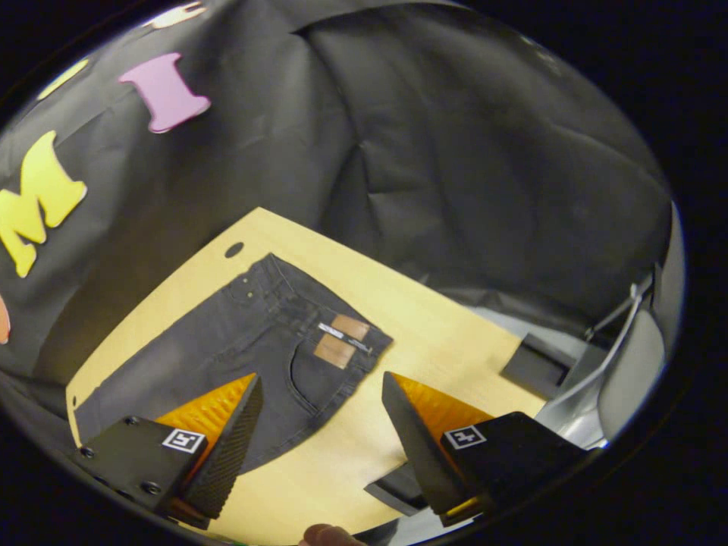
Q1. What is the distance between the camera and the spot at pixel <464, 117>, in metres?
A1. 0.50 m.

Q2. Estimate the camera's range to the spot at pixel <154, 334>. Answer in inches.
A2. 14 in.

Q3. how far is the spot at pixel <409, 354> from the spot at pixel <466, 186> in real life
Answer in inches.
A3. 26 in.

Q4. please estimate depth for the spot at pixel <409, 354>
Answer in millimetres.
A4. 255 mm.

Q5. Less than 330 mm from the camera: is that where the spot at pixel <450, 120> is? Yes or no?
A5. No.

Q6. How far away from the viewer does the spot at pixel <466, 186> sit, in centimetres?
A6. 69 cm.

